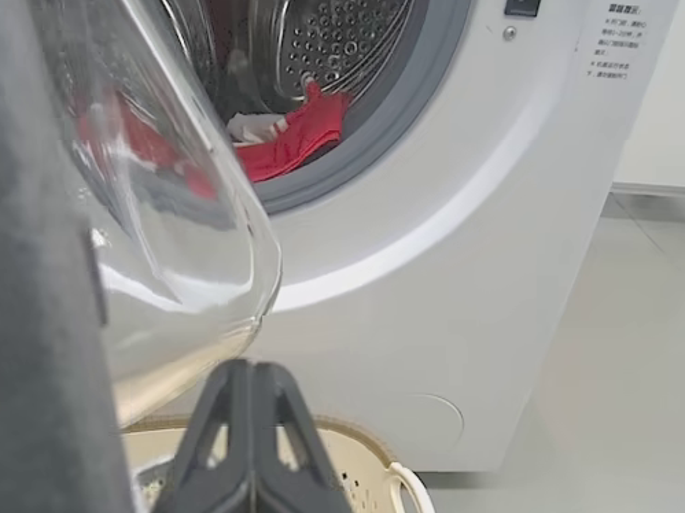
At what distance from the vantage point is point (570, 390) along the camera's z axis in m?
0.818

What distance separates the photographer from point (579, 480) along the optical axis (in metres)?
0.701

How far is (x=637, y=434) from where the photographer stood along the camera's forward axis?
2.538 ft

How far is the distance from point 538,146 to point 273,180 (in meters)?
0.177

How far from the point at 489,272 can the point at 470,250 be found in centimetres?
2.6

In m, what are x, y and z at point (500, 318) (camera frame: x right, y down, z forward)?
(0.122, 0.050, 0.536)

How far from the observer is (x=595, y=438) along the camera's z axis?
756 millimetres

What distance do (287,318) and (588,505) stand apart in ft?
1.279

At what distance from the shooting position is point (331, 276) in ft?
1.653

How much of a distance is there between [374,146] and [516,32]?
0.109 metres

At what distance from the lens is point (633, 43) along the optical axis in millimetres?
432

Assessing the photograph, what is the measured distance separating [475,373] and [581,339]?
392 mm

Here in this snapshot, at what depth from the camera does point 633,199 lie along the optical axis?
1.272 metres

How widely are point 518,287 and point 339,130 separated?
0.178m

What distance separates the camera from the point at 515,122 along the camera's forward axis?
45.6cm

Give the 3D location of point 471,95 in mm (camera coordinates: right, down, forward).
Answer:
(81, -102, 448)

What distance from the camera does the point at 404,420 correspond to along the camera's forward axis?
1.932ft

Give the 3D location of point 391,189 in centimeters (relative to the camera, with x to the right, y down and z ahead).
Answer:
(3.3, -4.5, 47.3)
